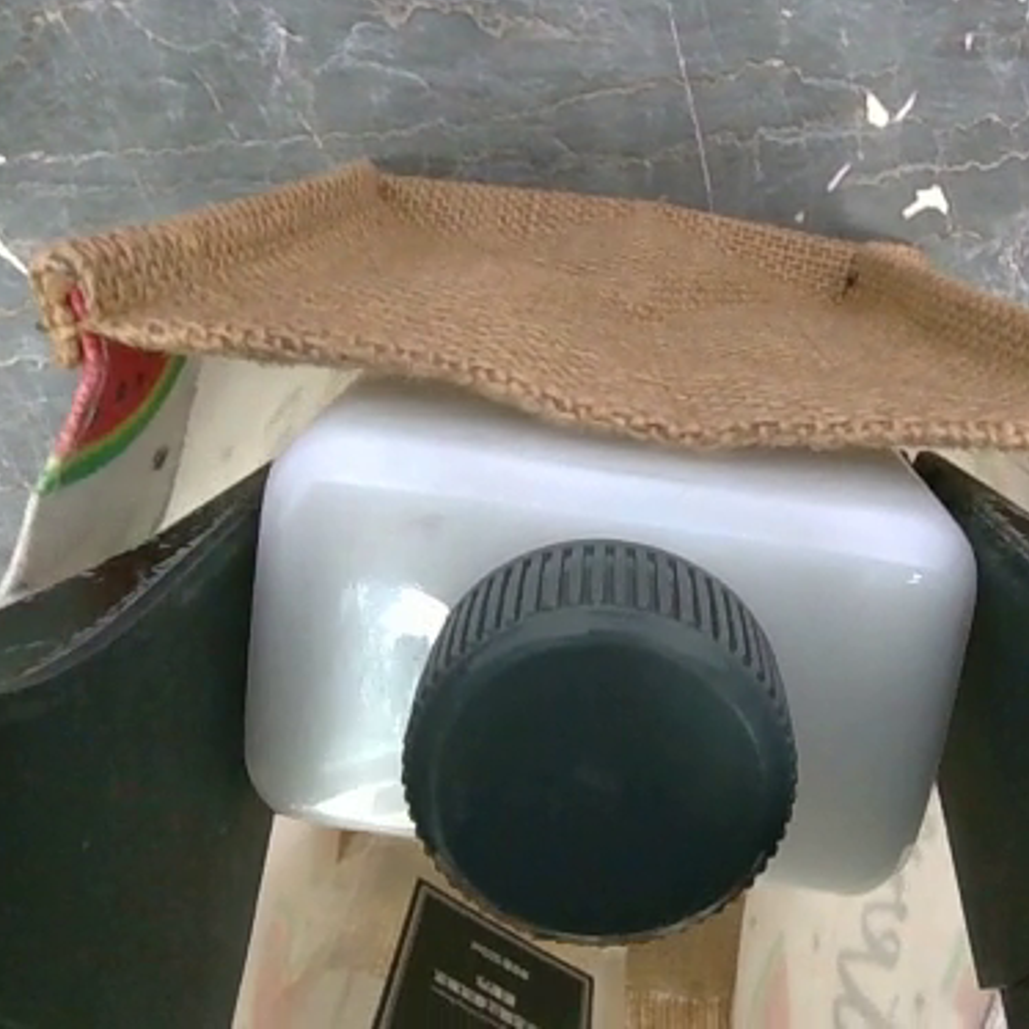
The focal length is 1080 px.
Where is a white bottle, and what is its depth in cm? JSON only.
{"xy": [601, 636], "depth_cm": 8.8}
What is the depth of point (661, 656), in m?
0.09
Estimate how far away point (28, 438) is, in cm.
27.7
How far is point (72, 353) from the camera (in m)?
0.11
